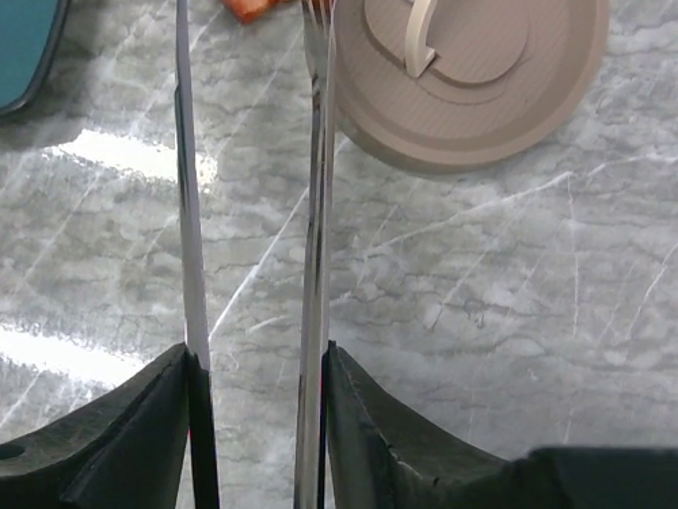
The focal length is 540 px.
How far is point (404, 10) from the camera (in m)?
0.204
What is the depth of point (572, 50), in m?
0.210
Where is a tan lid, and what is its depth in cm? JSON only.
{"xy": [483, 65], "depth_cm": 20.4}
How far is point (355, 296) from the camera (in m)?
0.226
